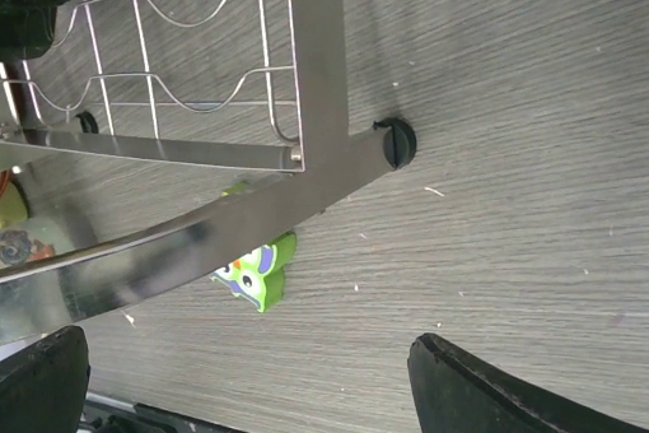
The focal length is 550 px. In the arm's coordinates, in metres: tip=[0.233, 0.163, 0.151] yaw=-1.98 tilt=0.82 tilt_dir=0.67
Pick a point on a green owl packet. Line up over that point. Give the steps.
Green owl packet: pixel (251, 275)
Spot straight below the gripper: (472, 192)
Gap right in the picture ≈ -0.115 m
Gap up in the picture ≈ -0.081 m
Picture right, in the arm's axes = (cos(yaw), sin(yaw)) = (cos(-1.98), sin(-1.98)) = (-0.398, -0.917)
Picture up, in the arm's axes = (-sin(yaw), cos(yaw)) = (0.917, -0.398)
Move = gap right × picture right + gap up × picture up = -0.115 × (-0.398, -0.917) + (-0.081) × (0.917, -0.398) = (-0.029, 0.138) m
New position = tip + move = (0.233, 0.163) + (-0.029, 0.138) = (0.204, 0.301) m
Length of the move = √((-0.029)² + 0.138²) = 0.141 m
Already lined up (within 0.02 m)? 0.141 ≥ 0.02, so no
